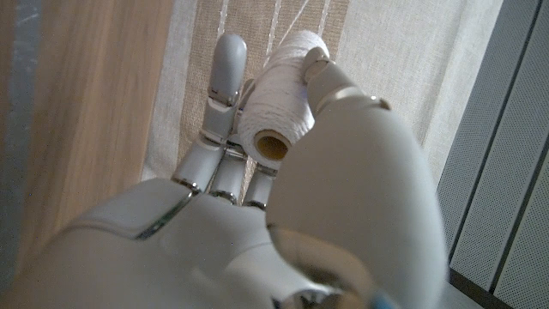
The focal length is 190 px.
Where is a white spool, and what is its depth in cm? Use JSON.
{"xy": [277, 120], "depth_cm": 10.1}
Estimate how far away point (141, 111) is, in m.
0.35
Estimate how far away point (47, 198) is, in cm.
20.5
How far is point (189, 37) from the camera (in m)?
0.38
